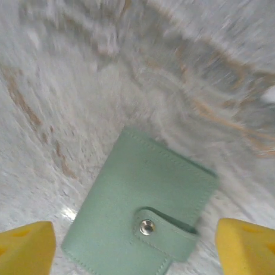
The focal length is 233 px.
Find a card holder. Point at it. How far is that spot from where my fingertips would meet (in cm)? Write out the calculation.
Where the fingertips would meet: pixel (135, 231), depth ≈ 9.3 cm
Card holder: pixel (131, 209), depth ≈ 15.6 cm
Ahead = object depth − fingertip depth = 15.6 − 9.3 = 6.3 cm
Right of the fingertips ≈ -0.2 cm
Down from the fingertips ≈ 0.9 cm
Straight-line distance = √(ahead² + right² + down²) = √(6.3² + (-0.2)² + 0.9²) = 6.4 cm
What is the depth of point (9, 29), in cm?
20.6
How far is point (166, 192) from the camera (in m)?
0.15
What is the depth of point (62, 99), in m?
0.19
